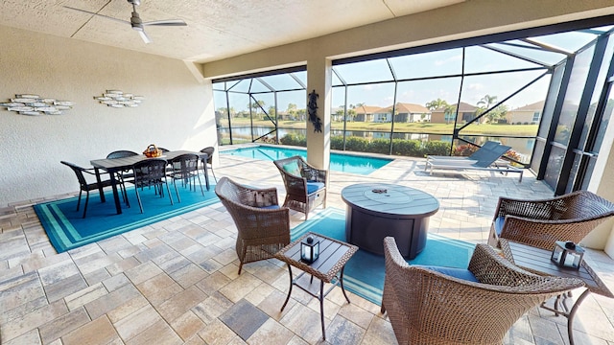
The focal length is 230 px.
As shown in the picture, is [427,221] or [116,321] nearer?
[116,321]

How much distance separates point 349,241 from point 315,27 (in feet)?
10.9

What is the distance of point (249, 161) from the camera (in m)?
8.20

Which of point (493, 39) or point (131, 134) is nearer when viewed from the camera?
point (493, 39)

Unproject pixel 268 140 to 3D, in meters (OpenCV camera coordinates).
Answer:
(-2.12, -1.75, 12.49)

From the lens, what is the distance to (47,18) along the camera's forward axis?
334cm

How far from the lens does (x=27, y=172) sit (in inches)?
163

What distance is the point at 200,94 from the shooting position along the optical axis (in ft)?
21.1

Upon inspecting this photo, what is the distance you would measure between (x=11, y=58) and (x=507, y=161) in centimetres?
1115

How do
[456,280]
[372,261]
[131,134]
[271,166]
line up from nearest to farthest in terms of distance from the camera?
[456,280] → [372,261] → [131,134] → [271,166]

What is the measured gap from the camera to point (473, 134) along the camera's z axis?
7262mm

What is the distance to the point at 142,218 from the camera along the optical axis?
3588 mm

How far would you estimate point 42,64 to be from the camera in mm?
4078

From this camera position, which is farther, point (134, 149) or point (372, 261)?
point (134, 149)

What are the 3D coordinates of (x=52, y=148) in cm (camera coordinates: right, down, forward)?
(-482, -46, 434)

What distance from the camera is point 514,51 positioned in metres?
5.92

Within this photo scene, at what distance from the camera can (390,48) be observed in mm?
3602

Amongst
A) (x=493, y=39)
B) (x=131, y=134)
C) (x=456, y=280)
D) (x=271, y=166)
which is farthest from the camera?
(x=271, y=166)

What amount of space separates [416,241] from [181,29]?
4647 millimetres

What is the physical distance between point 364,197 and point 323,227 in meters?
0.88

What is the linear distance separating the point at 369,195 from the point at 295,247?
1.25 m

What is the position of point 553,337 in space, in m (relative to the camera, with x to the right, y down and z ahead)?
(1.74, 1.17, 1.62)

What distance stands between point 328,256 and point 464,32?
3.30 metres
